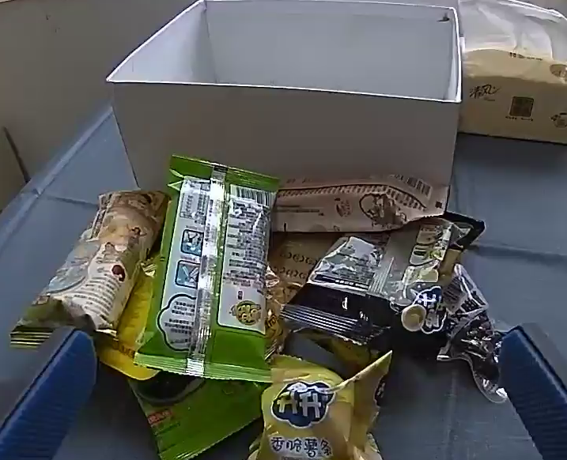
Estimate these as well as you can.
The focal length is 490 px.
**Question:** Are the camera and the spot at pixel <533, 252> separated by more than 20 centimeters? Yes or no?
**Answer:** Yes

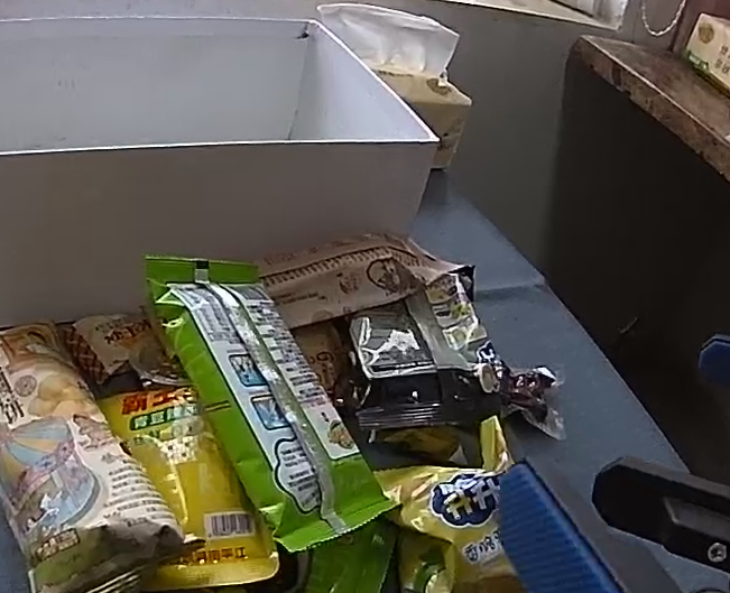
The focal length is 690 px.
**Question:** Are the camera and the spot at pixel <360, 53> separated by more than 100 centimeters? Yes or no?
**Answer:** No

